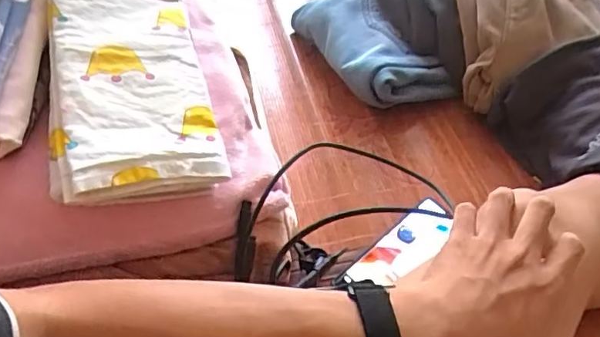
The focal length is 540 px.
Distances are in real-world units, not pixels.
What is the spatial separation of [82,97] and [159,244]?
14.2cm

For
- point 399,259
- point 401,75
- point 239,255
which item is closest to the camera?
point 239,255

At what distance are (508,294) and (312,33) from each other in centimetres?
55.5

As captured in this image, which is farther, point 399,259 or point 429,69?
point 429,69

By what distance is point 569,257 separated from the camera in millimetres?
395

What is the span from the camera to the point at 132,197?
435 millimetres

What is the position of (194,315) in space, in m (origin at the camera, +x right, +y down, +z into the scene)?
(-0.063, 0.088, 0.335)

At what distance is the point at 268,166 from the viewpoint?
1.770ft

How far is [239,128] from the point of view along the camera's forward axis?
1.799 ft

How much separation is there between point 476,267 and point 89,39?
38.8cm

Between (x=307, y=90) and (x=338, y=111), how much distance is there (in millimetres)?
57

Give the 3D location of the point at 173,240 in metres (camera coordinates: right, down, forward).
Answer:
(-0.111, 0.063, 0.483)

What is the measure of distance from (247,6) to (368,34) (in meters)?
0.25

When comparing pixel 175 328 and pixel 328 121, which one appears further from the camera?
pixel 328 121

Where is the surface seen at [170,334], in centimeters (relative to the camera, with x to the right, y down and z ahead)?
(-7.6, 9.6, 32.6)

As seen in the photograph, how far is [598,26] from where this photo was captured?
0.71m

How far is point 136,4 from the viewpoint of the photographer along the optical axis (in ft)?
1.81

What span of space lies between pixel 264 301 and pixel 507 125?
19.70 inches

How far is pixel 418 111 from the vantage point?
743 millimetres

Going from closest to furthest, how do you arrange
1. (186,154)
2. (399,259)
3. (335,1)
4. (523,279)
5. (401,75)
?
1. (523,279)
2. (186,154)
3. (399,259)
4. (401,75)
5. (335,1)

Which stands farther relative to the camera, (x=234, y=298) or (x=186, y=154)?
(x=186, y=154)

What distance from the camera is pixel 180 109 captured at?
48.1 centimetres

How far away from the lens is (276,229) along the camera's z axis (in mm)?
520
